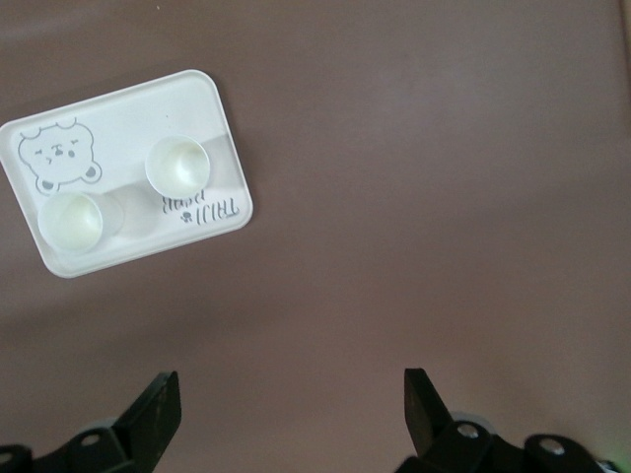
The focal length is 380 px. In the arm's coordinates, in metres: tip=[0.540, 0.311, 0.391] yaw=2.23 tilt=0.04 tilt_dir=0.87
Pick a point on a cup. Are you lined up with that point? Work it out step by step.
Cup: pixel (175, 163)
Where the gripper would land: (305, 236)
Offset right in the picture ≈ -0.176 m
Offset up in the picture ≈ 0.106 m
Picture right, in the arm's axes = (cos(yaw), sin(yaw)) = (cos(2.23), sin(2.23)) = (-0.612, 0.790)
Picture up, in the arm's axes = (-sin(yaw), cos(yaw)) = (-0.790, -0.612)
Move = offset right · picture right + offset up · picture up = -0.176 · (-0.612, 0.790) + 0.106 · (-0.790, -0.612) = (0.024, -0.204) m
Target = tip + move = (0.540, 0.311) + (0.024, -0.204) = (0.564, 0.107) m
Length of the move = √(0.024² + (-0.204)²) = 0.205 m
Lined up (within 0.02 m)? 0.205 ≥ 0.02, so no
